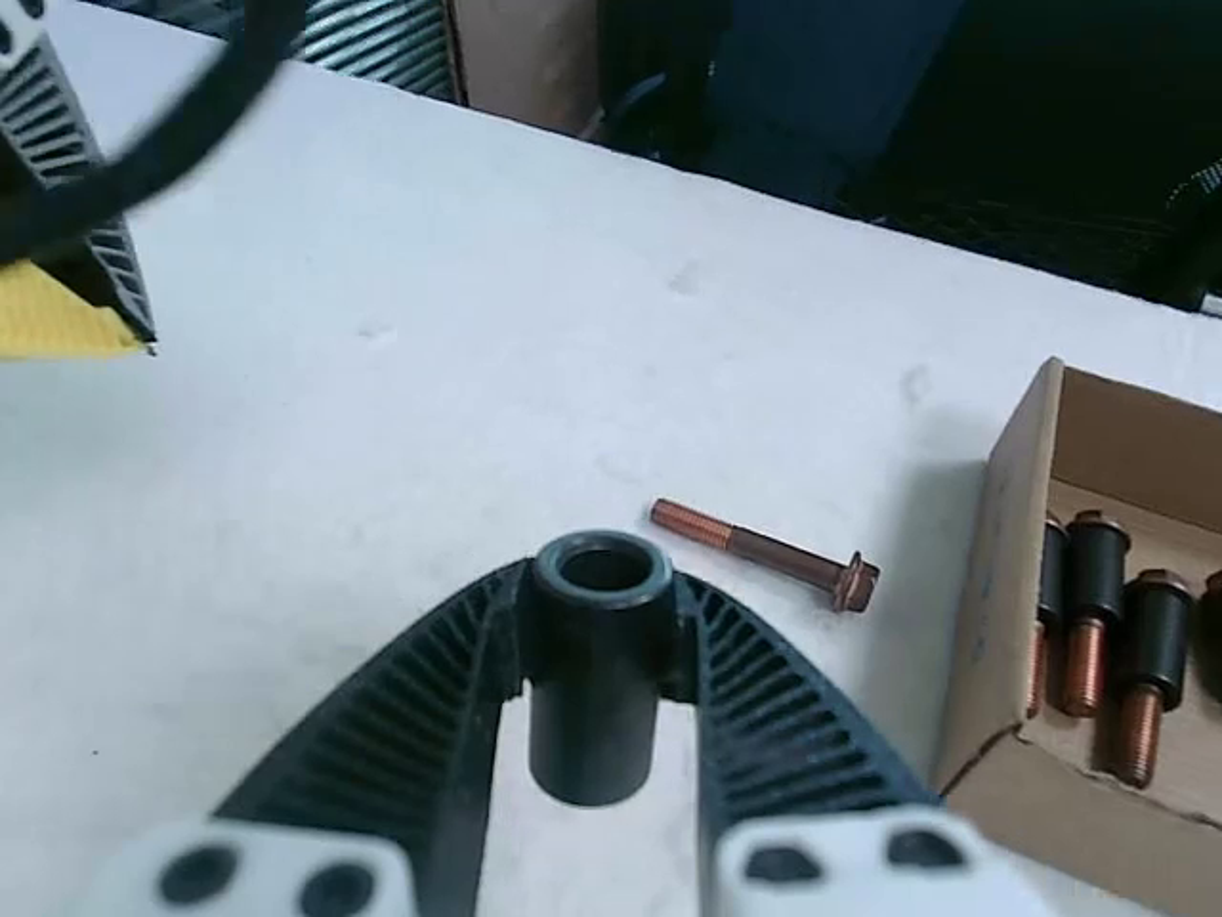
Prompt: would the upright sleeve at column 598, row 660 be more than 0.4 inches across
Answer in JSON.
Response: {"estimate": true}

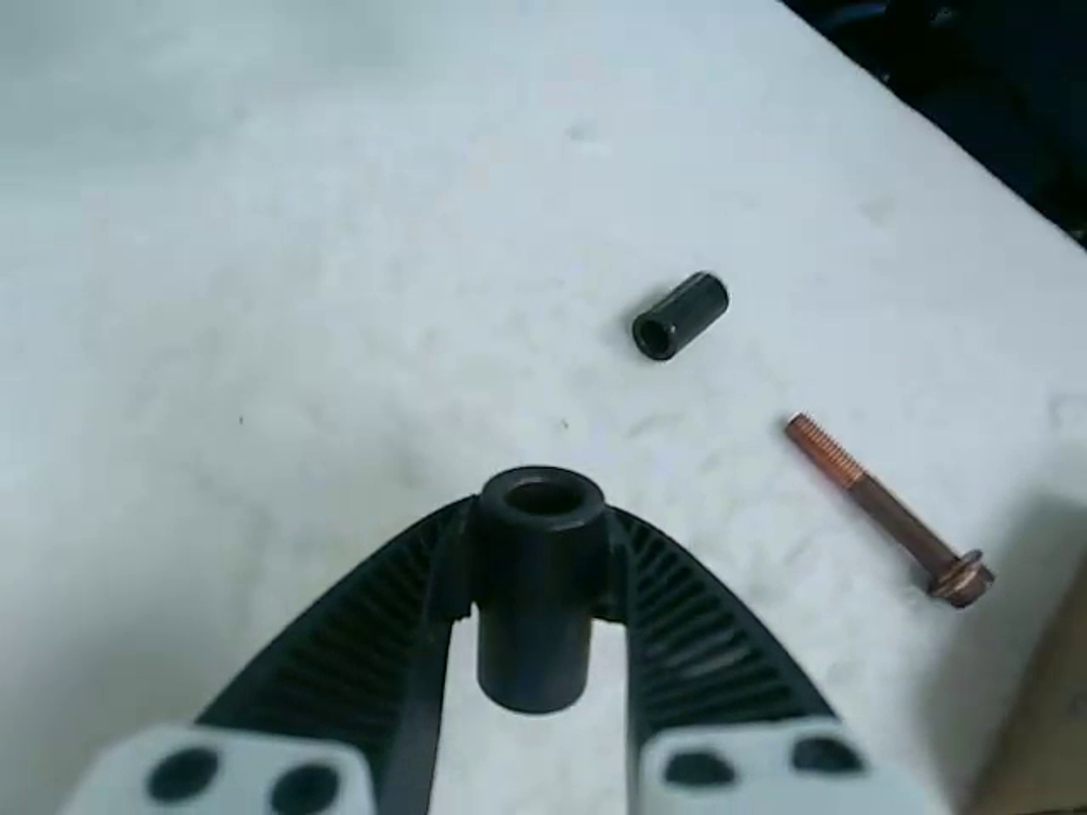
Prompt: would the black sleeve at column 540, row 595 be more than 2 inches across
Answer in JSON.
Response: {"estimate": false}

